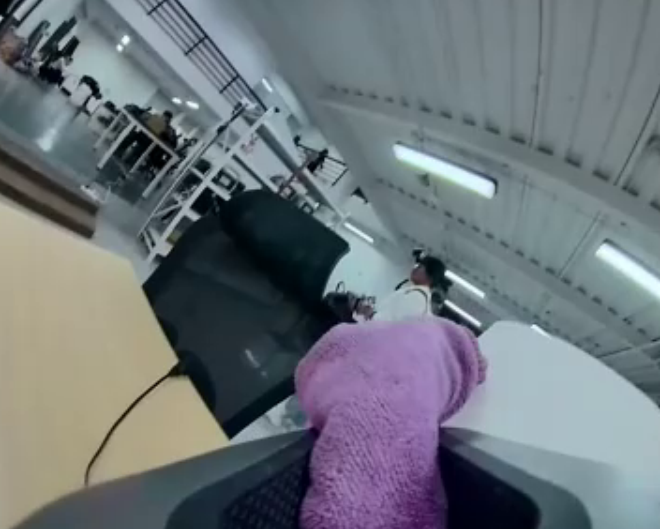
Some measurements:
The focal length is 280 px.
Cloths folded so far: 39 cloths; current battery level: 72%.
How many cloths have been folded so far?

39 cloths

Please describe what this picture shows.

A tilted view of a large indoor workspace shows a gripper with a fuzzy purple cloth, a black chair, table surfaces, and a person in the background beneath a ceiling with bright lights.

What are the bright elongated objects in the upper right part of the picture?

They are ceiling lights.

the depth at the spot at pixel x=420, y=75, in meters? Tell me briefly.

The depth is 2.19 meters.

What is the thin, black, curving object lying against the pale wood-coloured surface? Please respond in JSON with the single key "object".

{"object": "cable"}

